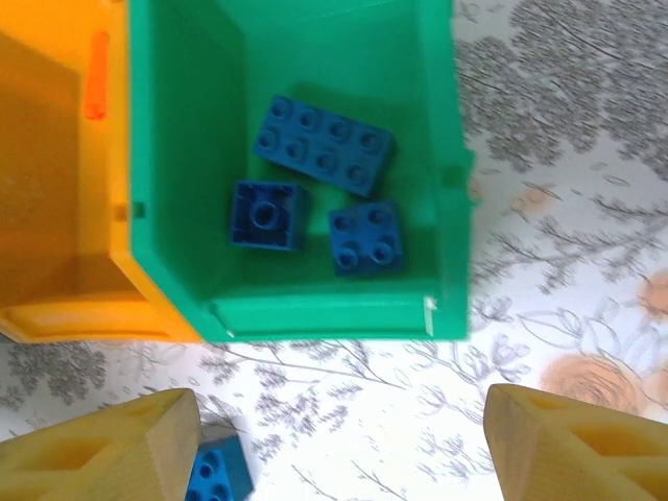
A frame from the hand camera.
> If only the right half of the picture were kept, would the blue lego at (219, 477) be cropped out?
Yes
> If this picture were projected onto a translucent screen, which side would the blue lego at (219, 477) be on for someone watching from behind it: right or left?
Right
